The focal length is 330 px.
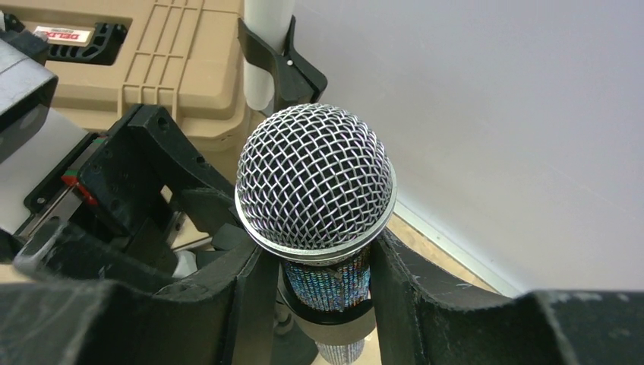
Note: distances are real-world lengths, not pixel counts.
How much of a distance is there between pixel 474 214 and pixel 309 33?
0.339 meters

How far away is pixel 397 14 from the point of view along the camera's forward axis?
13.18 inches

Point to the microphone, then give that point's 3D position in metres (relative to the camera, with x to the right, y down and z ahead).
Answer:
[315,186], at (-0.004, 0.000, 0.092)

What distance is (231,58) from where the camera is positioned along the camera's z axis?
0.379 m

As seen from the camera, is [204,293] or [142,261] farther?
[142,261]

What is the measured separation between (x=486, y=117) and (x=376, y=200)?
0.988 ft

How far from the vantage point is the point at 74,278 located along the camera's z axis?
13.5cm

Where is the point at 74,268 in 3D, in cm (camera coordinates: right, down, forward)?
(-10.5, 3.3, 13.5)

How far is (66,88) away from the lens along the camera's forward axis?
13.18 inches

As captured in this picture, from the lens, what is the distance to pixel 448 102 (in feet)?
1.198

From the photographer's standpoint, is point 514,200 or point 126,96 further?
point 514,200

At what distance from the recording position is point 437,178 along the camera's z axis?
1.535 ft

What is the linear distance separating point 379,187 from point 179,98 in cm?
31.7

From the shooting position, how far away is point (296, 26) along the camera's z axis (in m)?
0.446

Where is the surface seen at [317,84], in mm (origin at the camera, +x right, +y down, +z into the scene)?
(-8, -78, 251)

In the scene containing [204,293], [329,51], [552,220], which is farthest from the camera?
[329,51]

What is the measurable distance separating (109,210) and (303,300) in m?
0.113

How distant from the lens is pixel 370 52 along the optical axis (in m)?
0.391
